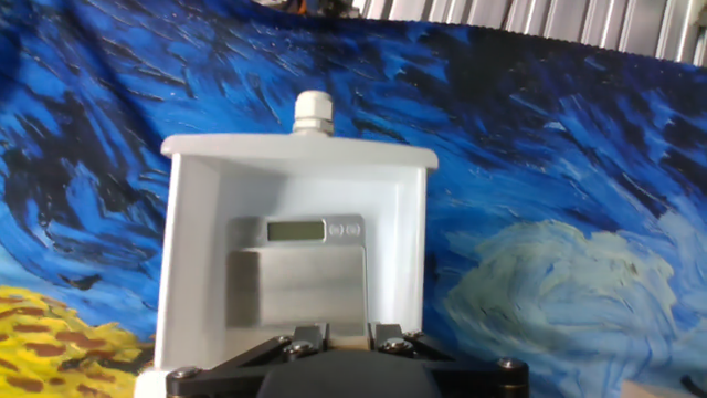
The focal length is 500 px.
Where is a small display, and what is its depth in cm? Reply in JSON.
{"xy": [291, 230], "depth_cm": 36.9}
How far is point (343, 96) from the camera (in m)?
0.50
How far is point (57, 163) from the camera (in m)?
0.48
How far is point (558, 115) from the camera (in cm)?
50.3
